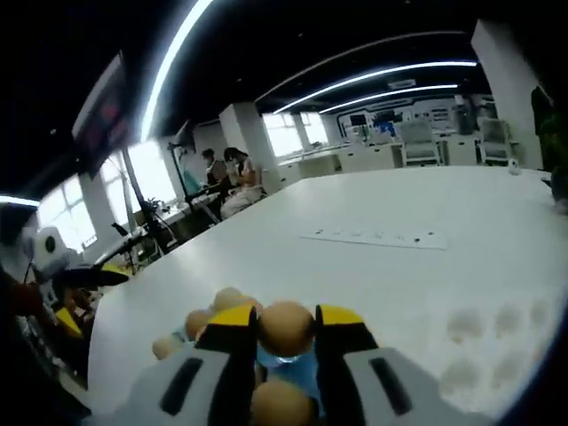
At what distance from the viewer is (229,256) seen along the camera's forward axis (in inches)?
16.15

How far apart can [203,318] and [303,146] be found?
6.128 m

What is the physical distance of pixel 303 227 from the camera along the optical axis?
0.436 meters

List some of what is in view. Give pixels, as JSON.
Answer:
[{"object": "white tray", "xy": [497, 341]}]

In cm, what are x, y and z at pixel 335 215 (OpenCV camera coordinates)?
(12.1, -1.1, 44.6)

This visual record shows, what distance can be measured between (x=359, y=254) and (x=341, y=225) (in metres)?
0.118

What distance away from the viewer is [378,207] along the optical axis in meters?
0.411

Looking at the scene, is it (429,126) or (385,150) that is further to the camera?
(385,150)

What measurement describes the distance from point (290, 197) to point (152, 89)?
105.56 inches

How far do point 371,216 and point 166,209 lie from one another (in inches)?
121.09

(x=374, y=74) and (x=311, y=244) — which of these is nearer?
(x=311, y=244)

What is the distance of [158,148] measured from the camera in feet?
11.374

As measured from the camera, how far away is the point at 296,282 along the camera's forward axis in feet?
0.854

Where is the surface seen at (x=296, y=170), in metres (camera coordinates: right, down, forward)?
(0.176, -0.837, 3.127)

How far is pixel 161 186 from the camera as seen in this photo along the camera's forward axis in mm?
3571

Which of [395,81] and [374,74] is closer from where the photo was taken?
[374,74]

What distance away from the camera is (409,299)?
159mm

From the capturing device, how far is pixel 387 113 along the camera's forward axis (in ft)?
12.898
